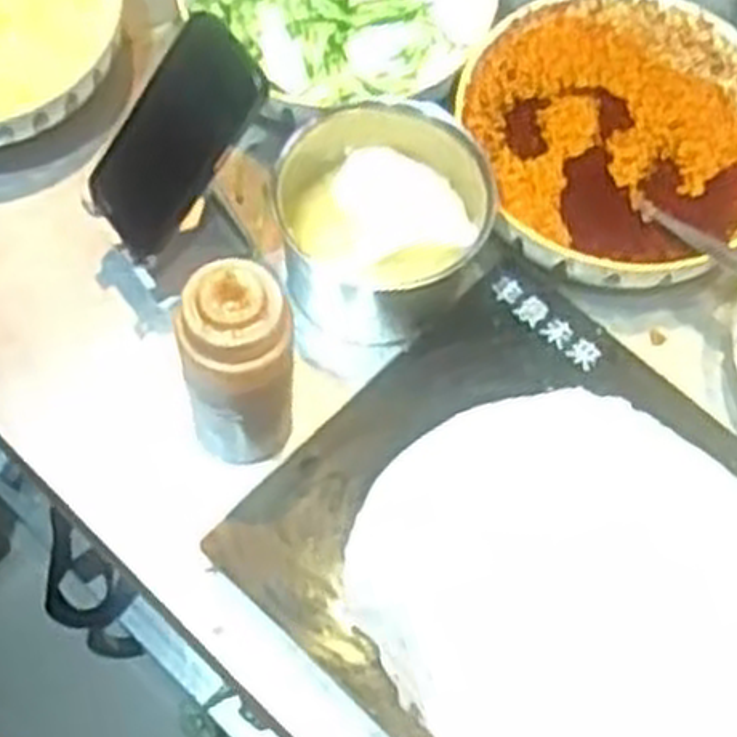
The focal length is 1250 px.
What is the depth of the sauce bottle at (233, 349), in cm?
74.1
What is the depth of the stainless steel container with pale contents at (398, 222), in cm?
83.7
